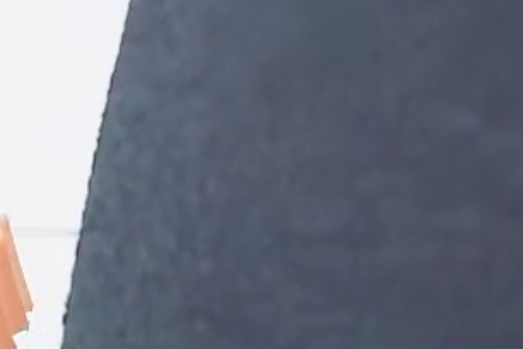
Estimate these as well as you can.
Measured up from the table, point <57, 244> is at 0.0 inches.
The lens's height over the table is 15.2 inches.
